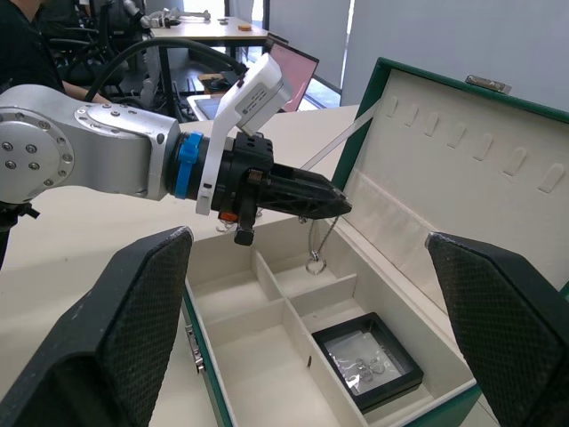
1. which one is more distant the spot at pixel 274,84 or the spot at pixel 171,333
The spot at pixel 274,84.
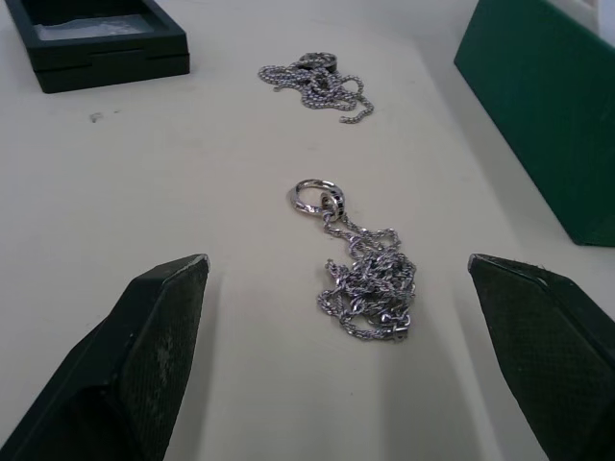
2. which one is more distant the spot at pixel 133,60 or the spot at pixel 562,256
The spot at pixel 133,60.
